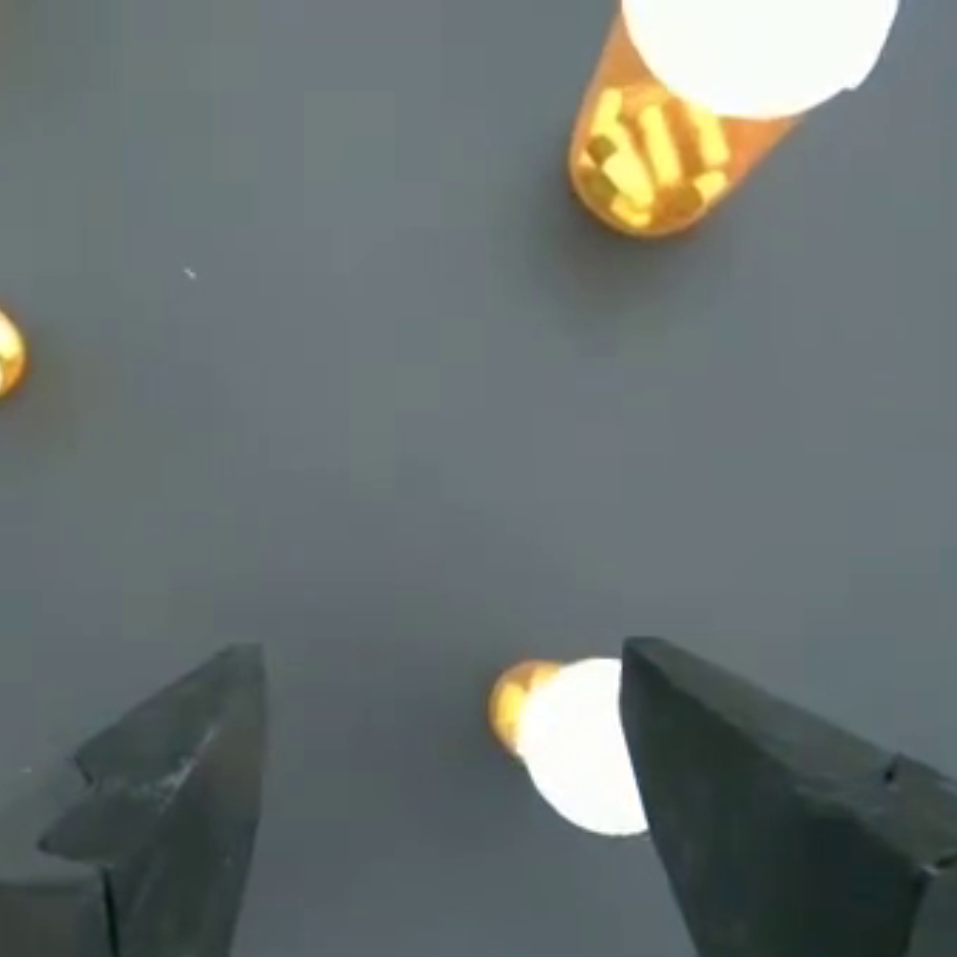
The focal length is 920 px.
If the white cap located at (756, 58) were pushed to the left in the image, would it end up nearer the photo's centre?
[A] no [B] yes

B

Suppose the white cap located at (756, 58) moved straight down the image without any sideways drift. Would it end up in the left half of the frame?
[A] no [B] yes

A

